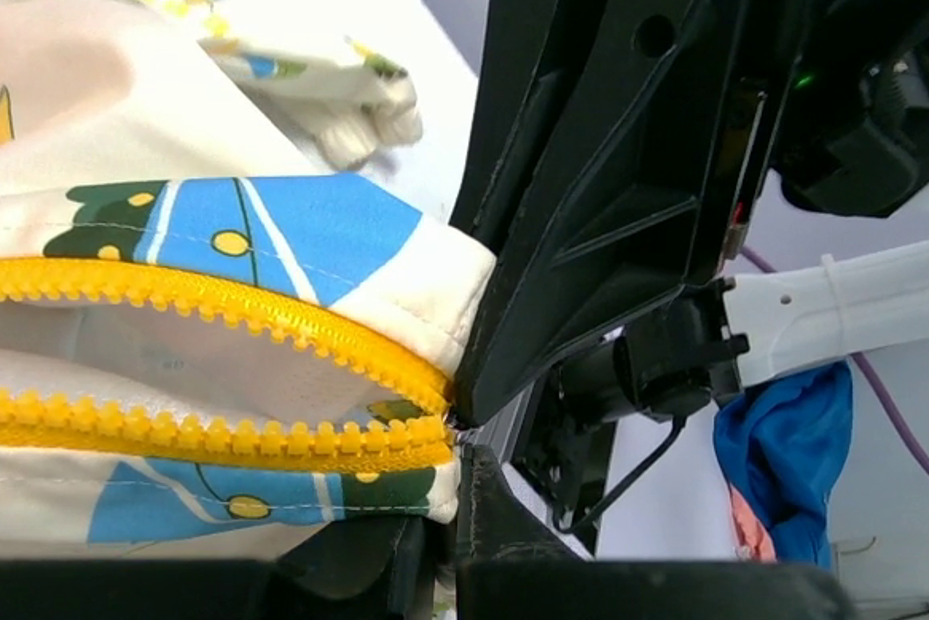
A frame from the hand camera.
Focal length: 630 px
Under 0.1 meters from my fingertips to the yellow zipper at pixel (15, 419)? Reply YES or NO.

YES

